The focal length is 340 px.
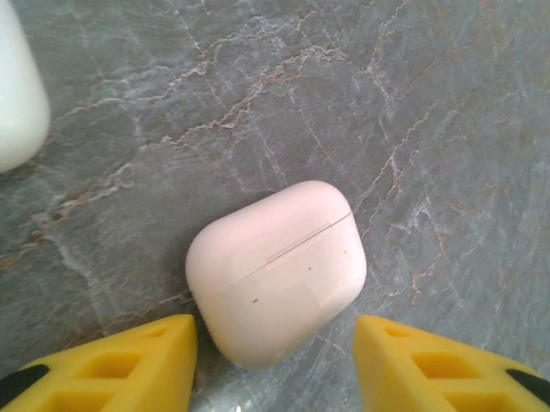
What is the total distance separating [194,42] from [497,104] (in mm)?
225

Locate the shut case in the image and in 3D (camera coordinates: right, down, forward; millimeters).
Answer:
(275, 267), at (1, 17, 92)

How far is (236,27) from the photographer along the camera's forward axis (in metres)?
0.120

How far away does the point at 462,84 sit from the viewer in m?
0.211

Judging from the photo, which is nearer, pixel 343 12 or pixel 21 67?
pixel 21 67

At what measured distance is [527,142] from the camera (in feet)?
0.850

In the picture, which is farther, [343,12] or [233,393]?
[343,12]

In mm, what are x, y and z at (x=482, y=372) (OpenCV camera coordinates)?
(39, 30, 61)

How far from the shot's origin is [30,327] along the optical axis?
3.05 inches

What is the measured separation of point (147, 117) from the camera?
9.8 centimetres

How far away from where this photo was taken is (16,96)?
6.7cm

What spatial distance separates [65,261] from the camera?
0.083 m

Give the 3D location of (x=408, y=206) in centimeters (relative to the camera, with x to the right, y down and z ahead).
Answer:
(6.7, 0.0, 16.4)

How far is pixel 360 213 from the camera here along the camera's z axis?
5.68 inches

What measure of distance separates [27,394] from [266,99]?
105 millimetres

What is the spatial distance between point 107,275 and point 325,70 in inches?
4.48

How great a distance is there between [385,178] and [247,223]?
0.089 metres

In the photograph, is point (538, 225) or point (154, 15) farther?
point (538, 225)

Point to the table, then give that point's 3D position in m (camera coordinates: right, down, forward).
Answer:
[387, 103], at (0.057, -0.050, 0.164)
